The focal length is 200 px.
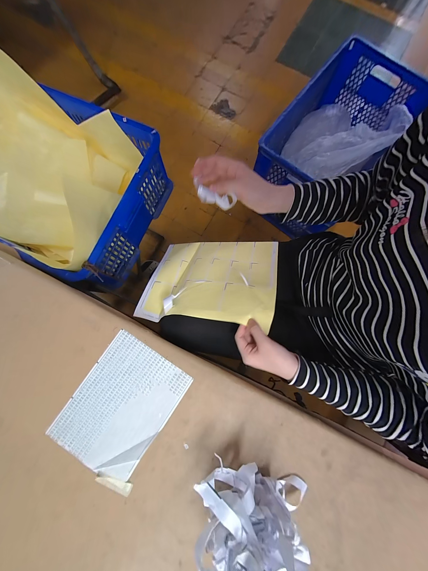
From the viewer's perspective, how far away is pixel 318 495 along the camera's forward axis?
1.040 feet

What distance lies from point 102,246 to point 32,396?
0.306 meters

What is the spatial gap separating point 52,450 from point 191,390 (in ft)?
0.820

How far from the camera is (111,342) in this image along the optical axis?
0.344 metres

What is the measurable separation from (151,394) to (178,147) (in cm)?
141.2

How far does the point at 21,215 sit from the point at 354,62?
1556mm

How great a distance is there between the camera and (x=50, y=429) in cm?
32.0

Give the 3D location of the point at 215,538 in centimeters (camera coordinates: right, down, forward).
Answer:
(0.2, 33.0, 25.5)

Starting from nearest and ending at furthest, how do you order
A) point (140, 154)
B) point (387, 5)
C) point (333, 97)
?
point (140, 154), point (333, 97), point (387, 5)

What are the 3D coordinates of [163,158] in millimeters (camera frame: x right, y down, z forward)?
(-321, -817, 1259)

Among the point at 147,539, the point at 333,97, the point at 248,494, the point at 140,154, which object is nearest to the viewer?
the point at 248,494

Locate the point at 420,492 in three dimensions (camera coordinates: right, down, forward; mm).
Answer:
(336, 338, 319)

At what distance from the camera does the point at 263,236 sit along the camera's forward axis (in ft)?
3.896

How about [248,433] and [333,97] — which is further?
[333,97]

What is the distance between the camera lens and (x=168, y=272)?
1.630 feet

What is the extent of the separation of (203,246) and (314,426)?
456 mm

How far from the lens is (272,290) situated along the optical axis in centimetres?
41.6

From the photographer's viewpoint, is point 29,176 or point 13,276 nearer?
point 13,276

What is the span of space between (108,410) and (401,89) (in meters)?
1.656

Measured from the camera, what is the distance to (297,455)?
1.082 ft

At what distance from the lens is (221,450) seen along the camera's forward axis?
0.323 m

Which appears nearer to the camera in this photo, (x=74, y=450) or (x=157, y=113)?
(x=74, y=450)

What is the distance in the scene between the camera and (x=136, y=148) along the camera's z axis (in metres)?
0.539
